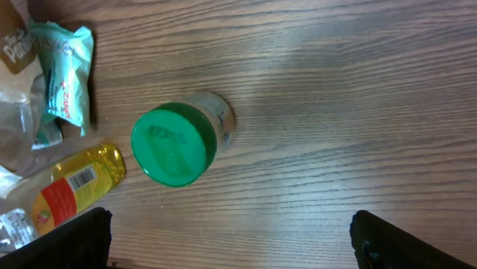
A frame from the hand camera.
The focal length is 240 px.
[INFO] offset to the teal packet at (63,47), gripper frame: left: 183 millimetres, then up: 49 millimetres, then forward: 193 millimetres
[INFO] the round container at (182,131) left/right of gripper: left
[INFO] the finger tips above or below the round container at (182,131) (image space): below
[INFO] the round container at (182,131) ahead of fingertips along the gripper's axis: 90 millimetres
